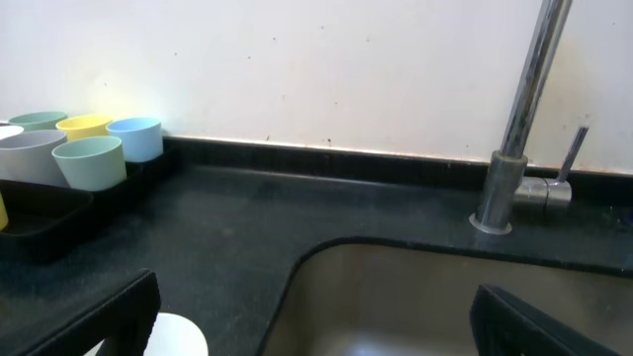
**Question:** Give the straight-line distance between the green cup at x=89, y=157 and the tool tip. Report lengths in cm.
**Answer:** around 40.3 cm

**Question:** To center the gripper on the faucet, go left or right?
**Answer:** right

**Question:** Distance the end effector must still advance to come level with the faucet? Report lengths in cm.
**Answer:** around 25.0 cm

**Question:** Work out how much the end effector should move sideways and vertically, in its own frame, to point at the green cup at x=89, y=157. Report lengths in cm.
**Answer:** left 27.8 cm, down 8.2 cm

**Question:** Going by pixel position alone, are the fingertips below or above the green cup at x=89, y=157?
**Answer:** below

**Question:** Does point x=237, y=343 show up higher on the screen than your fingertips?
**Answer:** no

